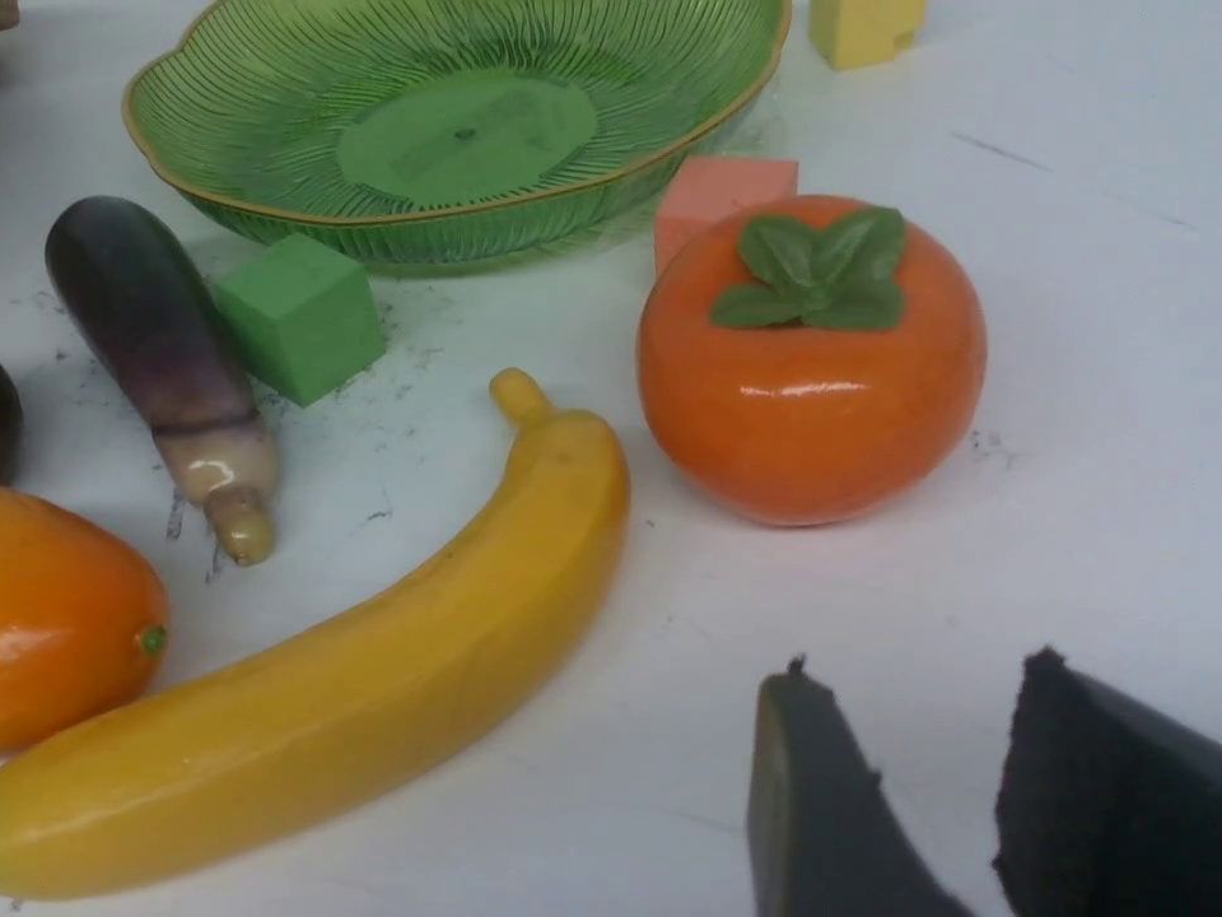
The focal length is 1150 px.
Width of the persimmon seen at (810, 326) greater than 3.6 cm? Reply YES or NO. YES
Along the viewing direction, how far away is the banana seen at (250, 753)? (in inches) Roughly 8.8 in.
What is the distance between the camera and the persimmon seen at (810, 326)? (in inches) About 10.3 in.
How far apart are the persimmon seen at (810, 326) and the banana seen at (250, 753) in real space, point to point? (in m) Close to 0.153 m.
